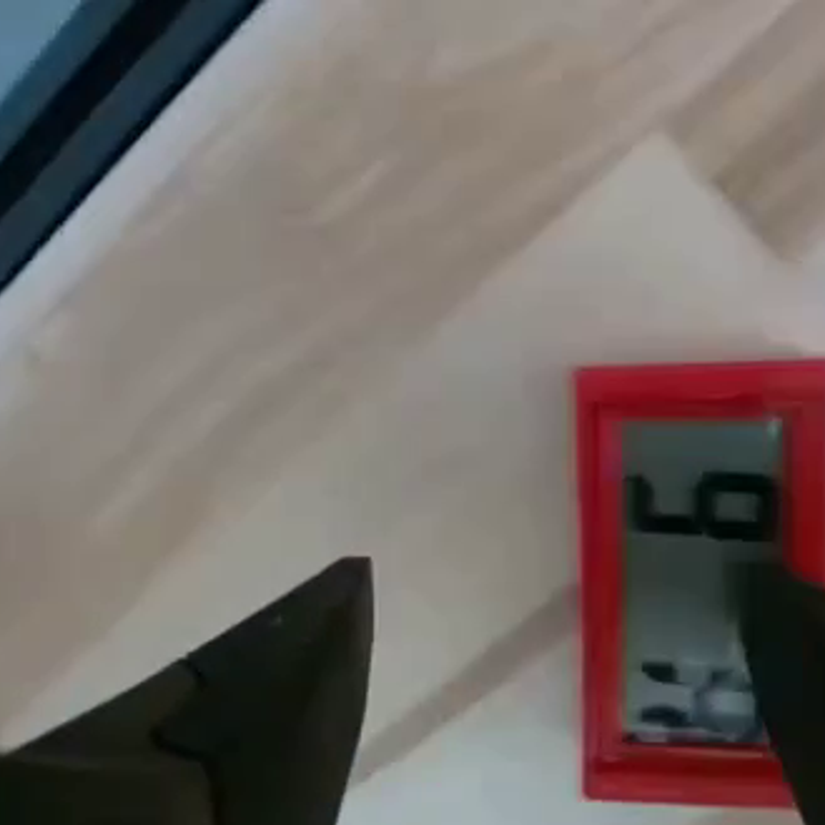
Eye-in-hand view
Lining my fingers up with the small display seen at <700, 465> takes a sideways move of 20 millimeters to the right.
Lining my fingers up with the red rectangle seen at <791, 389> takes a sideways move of 32 millimeters to the right.
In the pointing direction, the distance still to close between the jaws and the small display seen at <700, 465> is 10 millimeters.
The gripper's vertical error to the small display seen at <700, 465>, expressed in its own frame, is 15 millimeters up.
